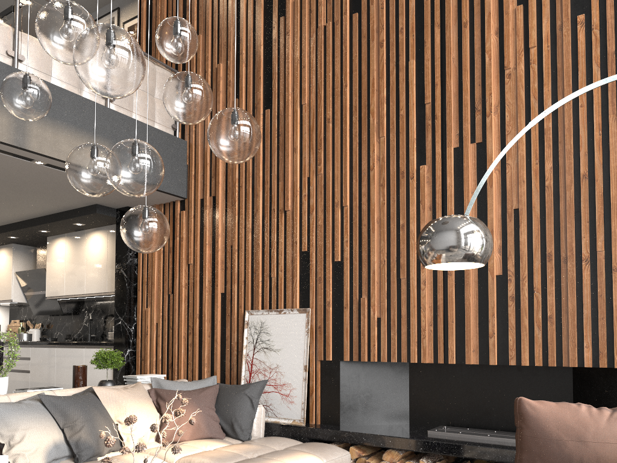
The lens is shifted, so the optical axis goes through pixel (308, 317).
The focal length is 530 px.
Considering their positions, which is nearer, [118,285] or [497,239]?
[497,239]

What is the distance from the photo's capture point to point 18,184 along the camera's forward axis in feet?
16.4

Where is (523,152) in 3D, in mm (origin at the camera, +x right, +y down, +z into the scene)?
(1490, -1142, 3647)

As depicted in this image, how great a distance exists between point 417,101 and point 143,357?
3.77 meters

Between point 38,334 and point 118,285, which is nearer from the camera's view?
point 118,285

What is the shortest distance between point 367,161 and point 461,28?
1.17 m

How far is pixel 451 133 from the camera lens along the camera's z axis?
12.9 ft

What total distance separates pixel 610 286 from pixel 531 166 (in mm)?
974

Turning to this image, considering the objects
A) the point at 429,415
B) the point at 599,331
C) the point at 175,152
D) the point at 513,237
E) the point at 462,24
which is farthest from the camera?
the point at 175,152

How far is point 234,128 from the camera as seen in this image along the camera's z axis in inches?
87.9

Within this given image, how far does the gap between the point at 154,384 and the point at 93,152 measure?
8.39ft

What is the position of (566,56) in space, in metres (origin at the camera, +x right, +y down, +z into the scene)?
(1.72, -1.74, 3.52)

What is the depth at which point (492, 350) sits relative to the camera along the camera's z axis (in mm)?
3698

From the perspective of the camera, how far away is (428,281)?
4010mm

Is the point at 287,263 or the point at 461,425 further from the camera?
the point at 287,263

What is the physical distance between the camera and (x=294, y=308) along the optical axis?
463cm

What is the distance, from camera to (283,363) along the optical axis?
4641 mm

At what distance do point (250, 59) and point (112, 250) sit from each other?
2.71 metres

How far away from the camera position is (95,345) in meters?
6.05

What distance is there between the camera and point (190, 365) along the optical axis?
5.36 metres

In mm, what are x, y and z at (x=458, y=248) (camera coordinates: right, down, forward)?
(608, -280, 2133)

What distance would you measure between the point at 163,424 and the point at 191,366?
4.29 feet

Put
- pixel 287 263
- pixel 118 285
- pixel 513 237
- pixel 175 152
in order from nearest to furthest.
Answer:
1. pixel 513 237
2. pixel 287 263
3. pixel 175 152
4. pixel 118 285
